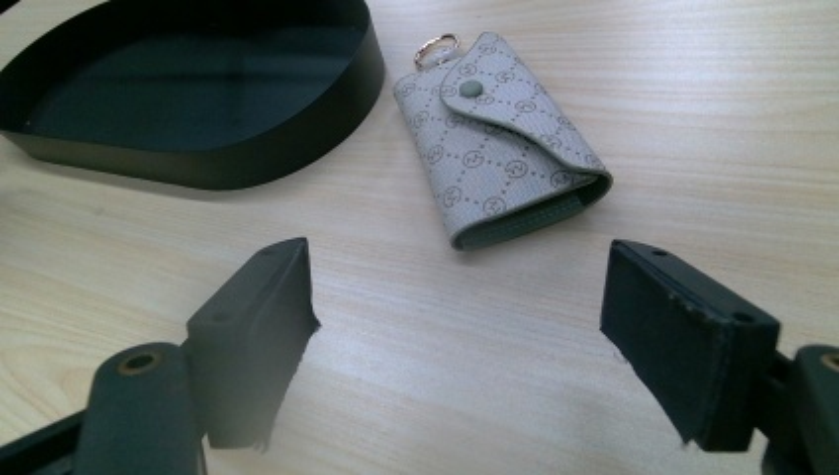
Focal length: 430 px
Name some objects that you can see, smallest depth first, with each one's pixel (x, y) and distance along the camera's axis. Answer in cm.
- gray patterned key pouch: [501, 159]; 17.1 cm
- black tray: [214, 94]; 28.3 cm

